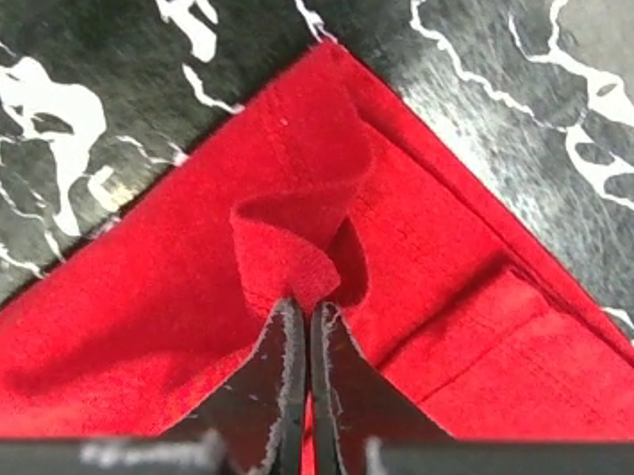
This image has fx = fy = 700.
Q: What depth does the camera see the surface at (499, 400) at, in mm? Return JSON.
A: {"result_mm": 242}
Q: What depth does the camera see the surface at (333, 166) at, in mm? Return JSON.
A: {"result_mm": 209}
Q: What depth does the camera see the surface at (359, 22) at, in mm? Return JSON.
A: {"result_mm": 201}
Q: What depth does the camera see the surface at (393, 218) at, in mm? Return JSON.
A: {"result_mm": 219}
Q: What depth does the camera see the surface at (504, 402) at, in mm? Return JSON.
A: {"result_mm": 242}
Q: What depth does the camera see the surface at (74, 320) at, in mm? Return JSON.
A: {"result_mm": 231}
